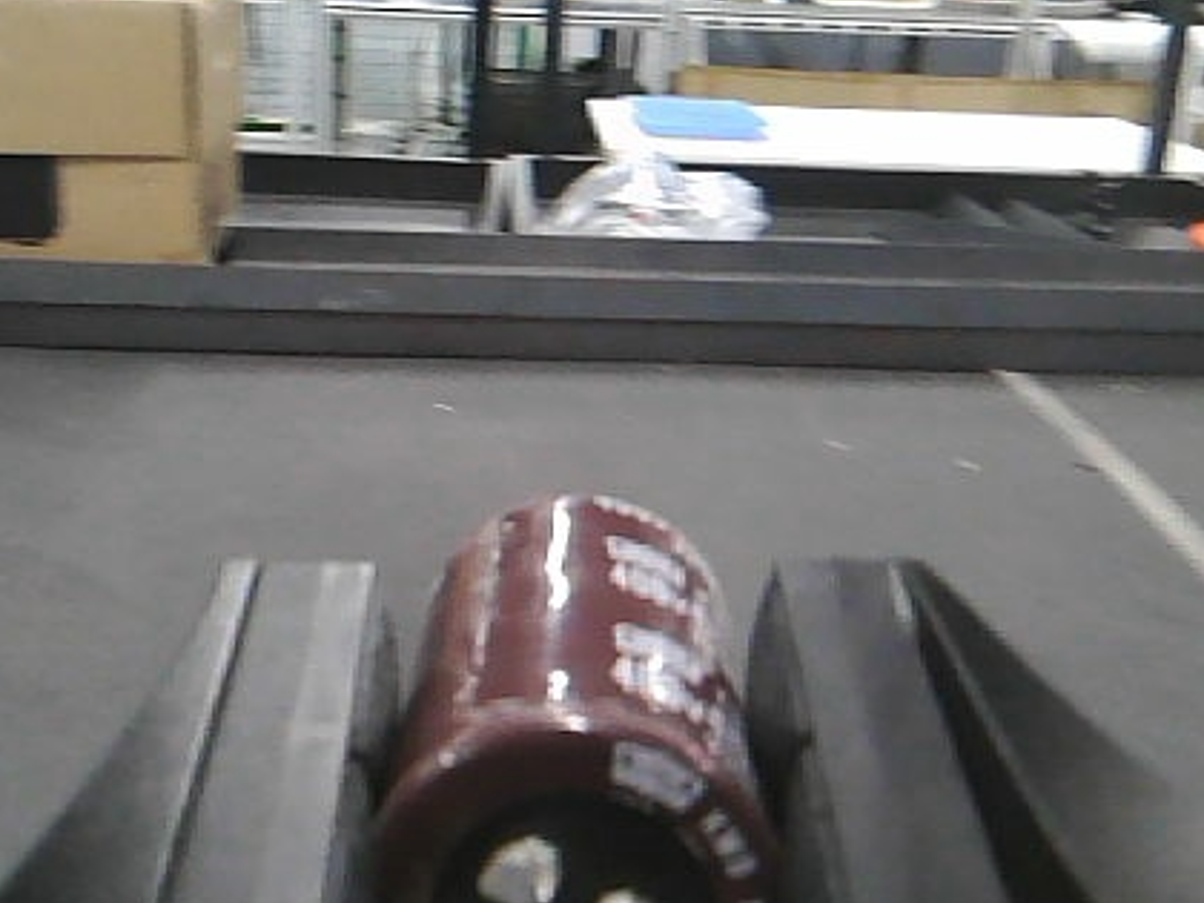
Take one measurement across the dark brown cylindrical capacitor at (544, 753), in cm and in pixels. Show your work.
Actual span ≈ 2.5 cm
Edges: (394, 753), (746, 753)
Apparent span = 746 − 394 = 352 px
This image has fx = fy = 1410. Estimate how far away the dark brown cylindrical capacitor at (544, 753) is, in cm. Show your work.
Distance from the camera = focal length × actual span ÷ apparent span = 1410 × 2.5 ÷ 352 = 10.0 cm
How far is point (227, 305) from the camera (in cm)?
111.3
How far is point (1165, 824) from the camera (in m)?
0.083
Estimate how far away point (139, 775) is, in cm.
8.9
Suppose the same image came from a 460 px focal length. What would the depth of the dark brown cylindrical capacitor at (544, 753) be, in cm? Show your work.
Distance from the camera = focal length × actual span ÷ apparent span = 460 × 2.5 ÷ 352 = 3.3 cm
